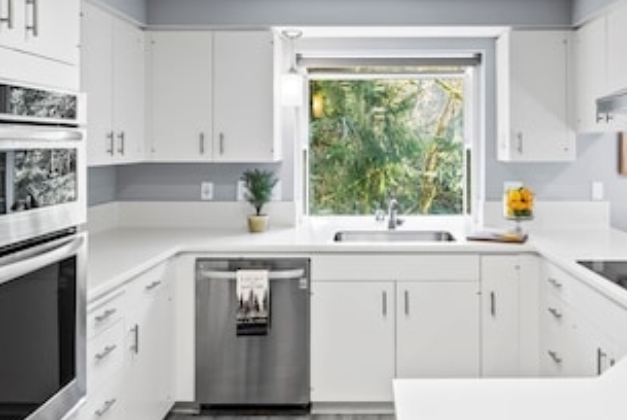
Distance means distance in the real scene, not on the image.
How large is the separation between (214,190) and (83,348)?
7.34 ft

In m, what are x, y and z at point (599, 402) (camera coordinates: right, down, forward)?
(0.54, 0.36, 1.31)

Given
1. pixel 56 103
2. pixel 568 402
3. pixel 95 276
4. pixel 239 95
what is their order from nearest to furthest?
1. pixel 568 402
2. pixel 56 103
3. pixel 95 276
4. pixel 239 95

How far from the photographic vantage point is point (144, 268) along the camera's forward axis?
3.17m

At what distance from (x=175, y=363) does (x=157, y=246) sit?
614 millimetres

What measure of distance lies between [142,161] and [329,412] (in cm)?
172

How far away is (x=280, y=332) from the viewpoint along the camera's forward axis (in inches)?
148

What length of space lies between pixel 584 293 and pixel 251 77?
7.32 feet

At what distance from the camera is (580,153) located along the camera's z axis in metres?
4.26

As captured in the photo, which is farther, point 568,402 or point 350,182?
point 350,182

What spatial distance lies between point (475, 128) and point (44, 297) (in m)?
3.16

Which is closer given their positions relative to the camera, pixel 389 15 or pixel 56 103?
pixel 56 103

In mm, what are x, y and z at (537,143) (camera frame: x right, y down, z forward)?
(1306, -390, 4028)

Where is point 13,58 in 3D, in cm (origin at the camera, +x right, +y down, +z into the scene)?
(-80, -41, 197)

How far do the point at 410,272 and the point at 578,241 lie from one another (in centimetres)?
92

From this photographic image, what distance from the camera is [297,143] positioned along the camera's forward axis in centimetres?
458

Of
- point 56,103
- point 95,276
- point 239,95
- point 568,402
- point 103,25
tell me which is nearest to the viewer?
point 568,402

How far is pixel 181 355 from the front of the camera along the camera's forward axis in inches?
148

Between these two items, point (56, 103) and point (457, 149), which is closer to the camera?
point (56, 103)

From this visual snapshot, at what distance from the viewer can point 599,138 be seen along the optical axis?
426 cm

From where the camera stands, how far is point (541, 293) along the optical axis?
3.58 m

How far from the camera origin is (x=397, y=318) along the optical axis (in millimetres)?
3722

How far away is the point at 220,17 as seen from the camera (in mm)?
4152
